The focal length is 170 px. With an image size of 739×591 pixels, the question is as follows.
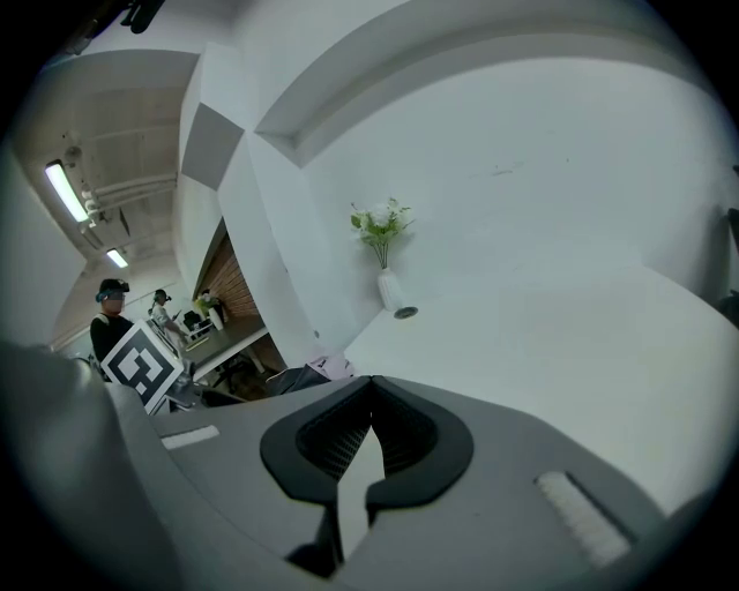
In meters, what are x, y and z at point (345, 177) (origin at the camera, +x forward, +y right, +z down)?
(0.484, -0.080, -0.359)

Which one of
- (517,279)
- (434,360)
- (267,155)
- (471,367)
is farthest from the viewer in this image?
(267,155)

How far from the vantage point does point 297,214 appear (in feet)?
1.752

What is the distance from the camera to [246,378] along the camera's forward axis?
1.809m

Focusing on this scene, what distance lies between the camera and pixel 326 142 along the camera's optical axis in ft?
1.525

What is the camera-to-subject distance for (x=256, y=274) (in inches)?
24.04

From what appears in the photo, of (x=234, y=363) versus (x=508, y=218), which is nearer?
(x=508, y=218)

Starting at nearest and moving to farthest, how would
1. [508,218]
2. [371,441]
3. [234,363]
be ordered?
[371,441] < [508,218] < [234,363]

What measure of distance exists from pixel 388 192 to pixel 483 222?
259 mm

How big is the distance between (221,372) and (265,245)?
7.837ft

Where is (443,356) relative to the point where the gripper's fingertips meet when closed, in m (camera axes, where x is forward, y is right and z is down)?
(0.162, 0.127, 0.053)

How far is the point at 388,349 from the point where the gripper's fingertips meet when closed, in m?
0.246

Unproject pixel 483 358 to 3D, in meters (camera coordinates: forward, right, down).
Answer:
(0.230, 0.170, 0.101)

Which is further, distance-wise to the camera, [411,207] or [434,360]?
[411,207]

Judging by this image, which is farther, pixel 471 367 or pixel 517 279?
pixel 517 279

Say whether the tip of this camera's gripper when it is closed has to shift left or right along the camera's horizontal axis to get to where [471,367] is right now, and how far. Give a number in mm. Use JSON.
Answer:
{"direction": "right", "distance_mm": 154}

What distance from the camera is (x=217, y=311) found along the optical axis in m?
1.364

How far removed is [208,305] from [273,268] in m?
1.315

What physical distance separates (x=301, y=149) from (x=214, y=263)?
5.828 ft

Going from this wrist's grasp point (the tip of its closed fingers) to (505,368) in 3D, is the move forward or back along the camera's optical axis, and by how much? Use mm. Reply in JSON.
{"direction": "forward", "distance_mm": 89}

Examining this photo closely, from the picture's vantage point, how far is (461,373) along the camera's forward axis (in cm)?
22.2

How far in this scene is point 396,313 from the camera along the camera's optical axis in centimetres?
48.2

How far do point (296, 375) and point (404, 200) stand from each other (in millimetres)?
465

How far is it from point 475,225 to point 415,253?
17.2cm

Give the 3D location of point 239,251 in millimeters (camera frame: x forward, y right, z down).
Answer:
(638, -568, -177)

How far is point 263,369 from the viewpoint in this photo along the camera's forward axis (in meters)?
1.846

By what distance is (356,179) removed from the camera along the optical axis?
472mm
